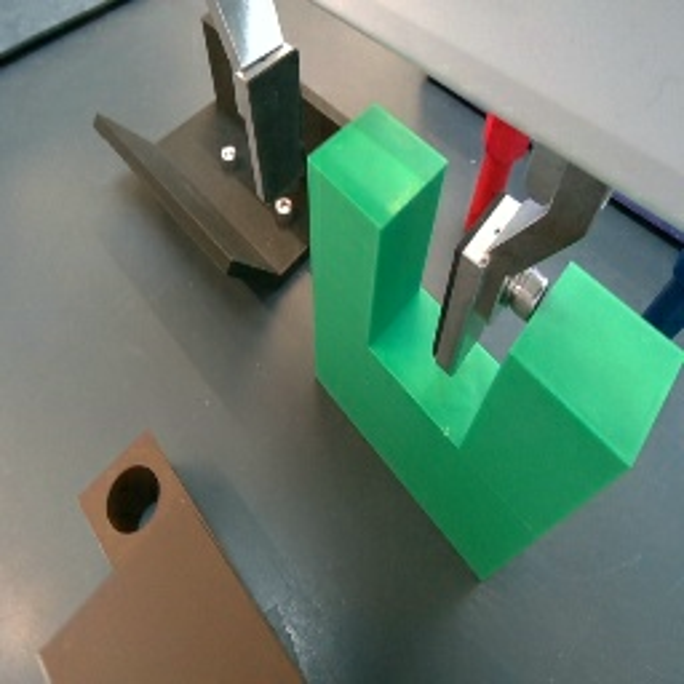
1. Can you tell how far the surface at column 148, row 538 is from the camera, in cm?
Maybe 7.8cm.
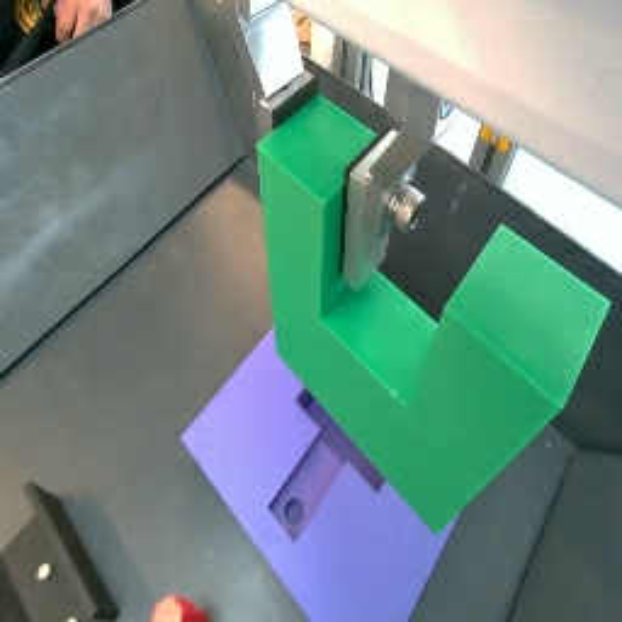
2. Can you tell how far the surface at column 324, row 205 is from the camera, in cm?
Maybe 11.5cm.
